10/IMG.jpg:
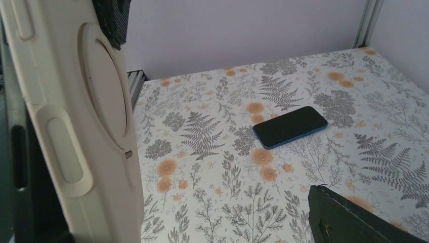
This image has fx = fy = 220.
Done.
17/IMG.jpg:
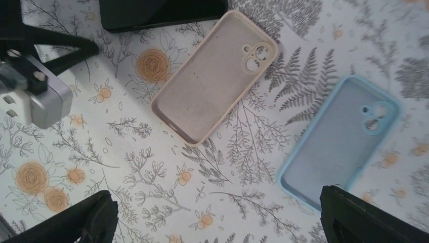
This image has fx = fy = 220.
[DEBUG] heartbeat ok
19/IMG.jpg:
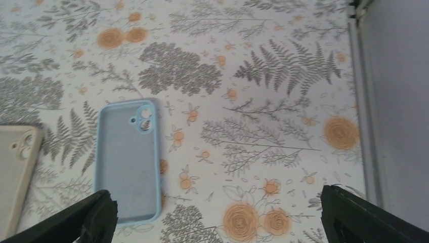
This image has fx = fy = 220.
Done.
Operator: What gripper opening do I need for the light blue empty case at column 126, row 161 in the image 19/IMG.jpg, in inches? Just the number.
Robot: 3.2
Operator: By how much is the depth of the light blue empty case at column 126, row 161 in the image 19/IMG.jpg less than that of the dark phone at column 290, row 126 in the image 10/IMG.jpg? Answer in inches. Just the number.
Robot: 7.7
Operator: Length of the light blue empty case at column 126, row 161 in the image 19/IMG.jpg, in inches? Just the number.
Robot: 6.1
